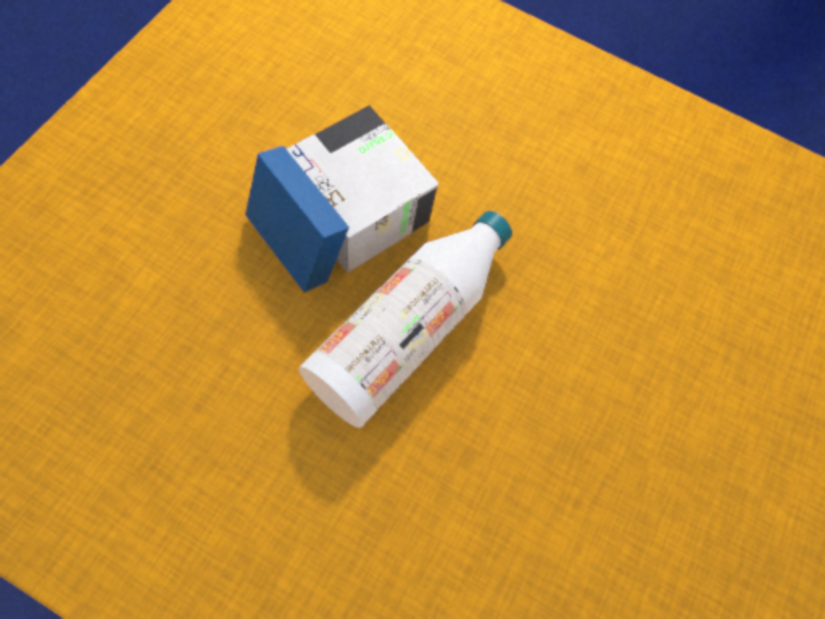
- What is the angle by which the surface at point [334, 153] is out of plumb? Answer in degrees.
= 90
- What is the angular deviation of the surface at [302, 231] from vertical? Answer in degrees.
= 17
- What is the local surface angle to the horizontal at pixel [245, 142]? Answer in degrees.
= 0
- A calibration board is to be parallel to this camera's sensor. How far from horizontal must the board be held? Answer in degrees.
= 24
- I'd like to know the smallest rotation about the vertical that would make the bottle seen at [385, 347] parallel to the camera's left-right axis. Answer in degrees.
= 49
